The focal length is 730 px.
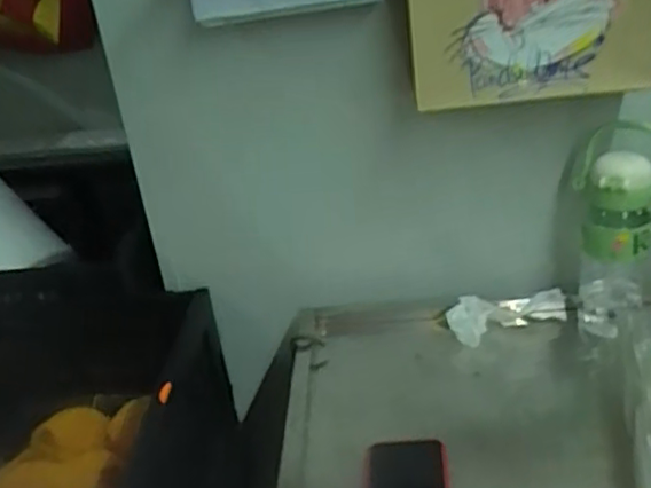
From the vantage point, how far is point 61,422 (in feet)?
3.10

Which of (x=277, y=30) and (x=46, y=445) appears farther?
(x=46, y=445)

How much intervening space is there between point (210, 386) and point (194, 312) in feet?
0.34

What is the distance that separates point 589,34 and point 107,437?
73.1cm

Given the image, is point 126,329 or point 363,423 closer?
point 363,423

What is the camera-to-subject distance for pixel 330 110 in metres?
0.98

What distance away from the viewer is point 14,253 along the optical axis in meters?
1.04

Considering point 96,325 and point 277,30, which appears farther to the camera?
point 96,325

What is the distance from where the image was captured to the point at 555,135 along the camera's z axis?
2.741 feet

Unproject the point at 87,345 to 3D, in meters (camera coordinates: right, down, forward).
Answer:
(-0.304, 0.130, 0.944)

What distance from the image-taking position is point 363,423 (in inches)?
32.27

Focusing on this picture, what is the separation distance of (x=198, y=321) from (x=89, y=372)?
0.552 ft

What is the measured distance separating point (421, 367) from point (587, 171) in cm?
30.2

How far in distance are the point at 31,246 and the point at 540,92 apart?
731 mm

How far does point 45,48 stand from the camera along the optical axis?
116.7cm

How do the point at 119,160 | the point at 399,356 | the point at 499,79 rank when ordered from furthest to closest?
1. the point at 119,160
2. the point at 399,356
3. the point at 499,79

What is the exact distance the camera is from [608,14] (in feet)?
2.35

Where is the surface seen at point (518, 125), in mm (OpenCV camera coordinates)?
(220, -135, 819)

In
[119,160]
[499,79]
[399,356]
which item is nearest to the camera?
[499,79]

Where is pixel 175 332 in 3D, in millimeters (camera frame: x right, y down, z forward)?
(-188, 112, 925)

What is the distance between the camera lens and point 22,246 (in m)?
1.06

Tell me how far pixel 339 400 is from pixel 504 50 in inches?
17.06

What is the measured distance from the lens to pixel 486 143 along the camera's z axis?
33.89 inches
